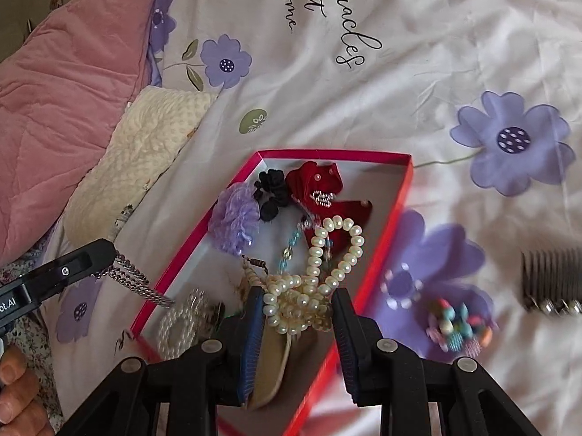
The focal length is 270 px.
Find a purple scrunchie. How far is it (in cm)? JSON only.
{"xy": [234, 223], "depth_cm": 26.1}
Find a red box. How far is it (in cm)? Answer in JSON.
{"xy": [266, 431], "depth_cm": 15.7}
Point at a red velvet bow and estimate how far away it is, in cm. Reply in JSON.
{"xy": [311, 185], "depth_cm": 29.0}
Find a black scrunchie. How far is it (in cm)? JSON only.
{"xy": [271, 181], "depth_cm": 30.5}
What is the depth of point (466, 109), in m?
0.267
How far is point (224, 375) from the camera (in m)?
0.070
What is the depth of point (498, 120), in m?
0.244
